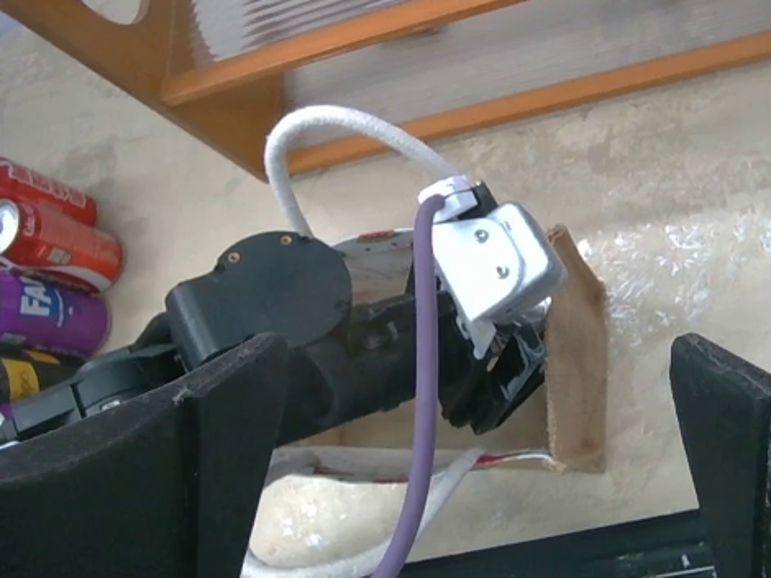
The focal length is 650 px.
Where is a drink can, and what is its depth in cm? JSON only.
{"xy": [30, 237], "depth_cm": 55.4}
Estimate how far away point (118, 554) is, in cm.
8.1
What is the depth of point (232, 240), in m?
0.619
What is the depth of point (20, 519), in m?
0.063
